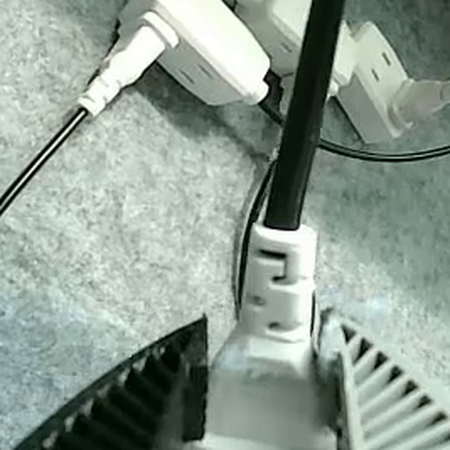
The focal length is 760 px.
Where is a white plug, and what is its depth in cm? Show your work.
Location: (216, 58)
Edges: (170, 73), (231, 12)
Apparent size = sqrt((231 - 170)^2 + (73 - 12)^2) = 86 px
Actual size: about 3.1 cm
Depth = focal length * actual size / apparent size = 760 * 3.1 / 86 = 27.4 cm
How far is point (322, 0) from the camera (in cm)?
12.0
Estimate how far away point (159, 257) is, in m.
0.276
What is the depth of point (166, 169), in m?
0.280
